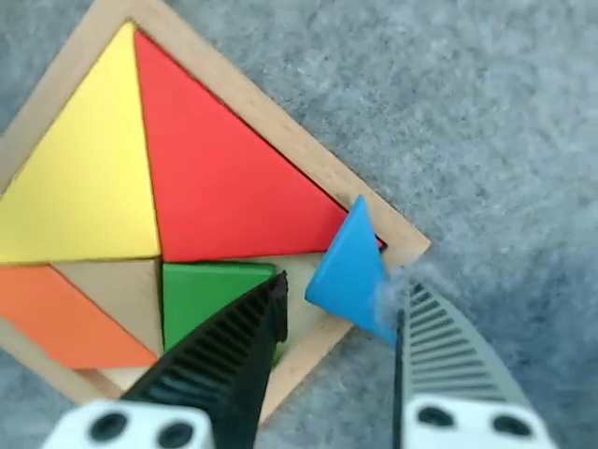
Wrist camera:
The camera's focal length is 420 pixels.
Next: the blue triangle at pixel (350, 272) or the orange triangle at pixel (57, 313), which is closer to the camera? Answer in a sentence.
The blue triangle is closer to the camera.
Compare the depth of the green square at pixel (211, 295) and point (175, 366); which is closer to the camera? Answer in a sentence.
Point (175, 366) is nearer the lens.
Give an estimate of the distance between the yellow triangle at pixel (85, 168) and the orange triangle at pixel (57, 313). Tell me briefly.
Roughly 2.0 inches.
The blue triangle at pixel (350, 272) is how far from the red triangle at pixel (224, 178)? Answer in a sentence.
I get 1.9 inches.
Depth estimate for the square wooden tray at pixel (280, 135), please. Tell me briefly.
Around 5.0 inches.
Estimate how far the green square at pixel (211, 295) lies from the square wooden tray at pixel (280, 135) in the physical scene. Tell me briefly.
Somewhere around 2.2 inches.
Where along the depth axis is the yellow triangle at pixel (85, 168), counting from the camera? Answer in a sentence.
I'd say 5.2 inches.
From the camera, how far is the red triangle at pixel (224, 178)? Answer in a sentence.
It's about 5.1 inches away.
